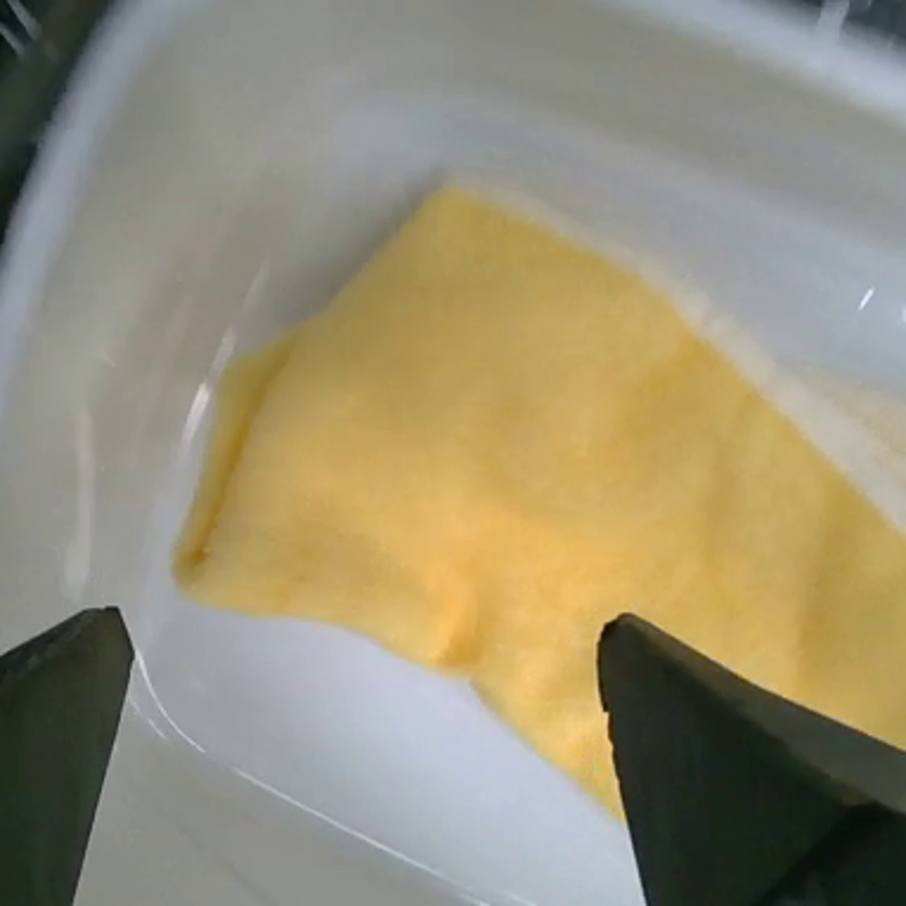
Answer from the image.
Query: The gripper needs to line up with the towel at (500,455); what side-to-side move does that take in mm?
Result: Right by 34 mm
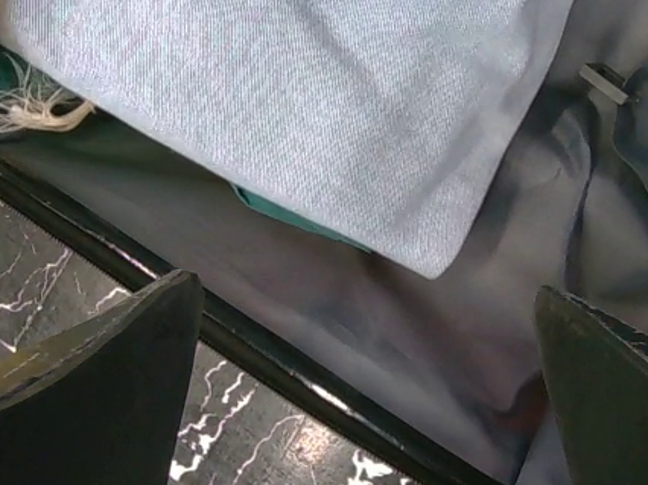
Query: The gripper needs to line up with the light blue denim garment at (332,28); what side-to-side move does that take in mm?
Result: Left by 14 mm
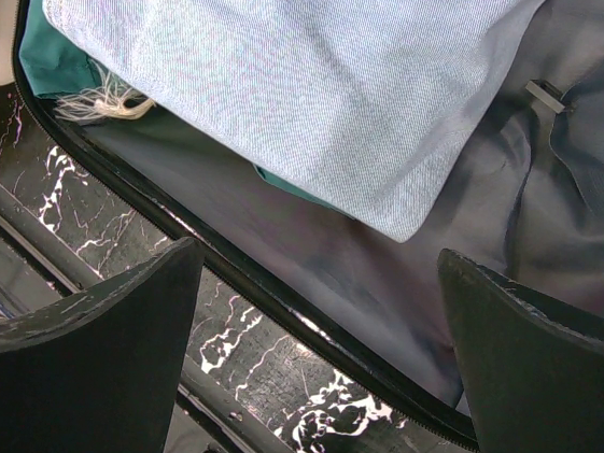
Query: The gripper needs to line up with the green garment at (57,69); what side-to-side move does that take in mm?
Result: Left by 165 mm
